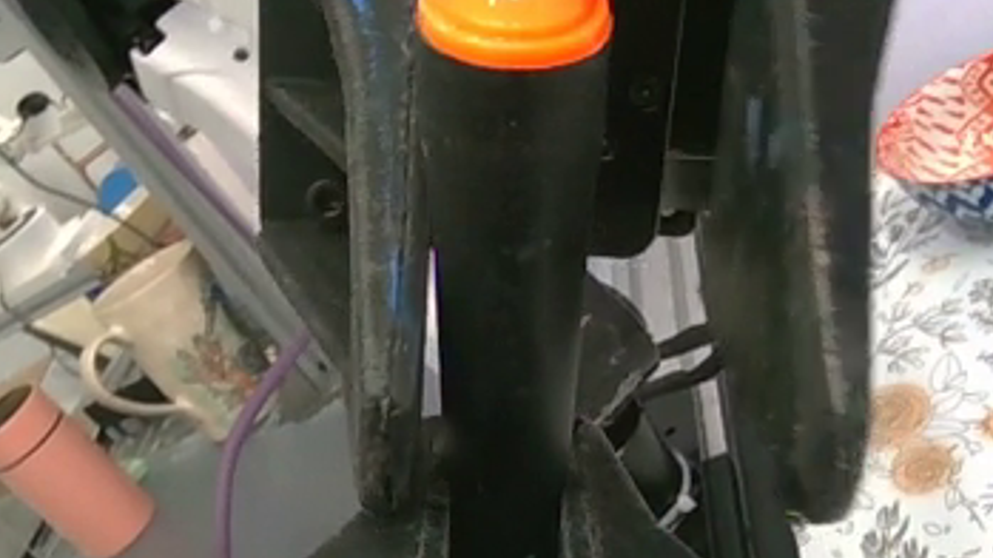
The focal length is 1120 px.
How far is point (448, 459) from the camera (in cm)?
11.5
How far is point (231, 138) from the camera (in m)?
0.491
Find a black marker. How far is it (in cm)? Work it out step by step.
Position in the image: (502, 323)
Opposite edges: (428, 159), (598, 159)
Size in pixels = 598 - 428 = 170 px
Real size ≈ 1.5 cm
Depth = focal length × real size / size in pixels = 1120 × 1.5 / 170 = 9.9 cm
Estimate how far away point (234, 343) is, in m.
0.848
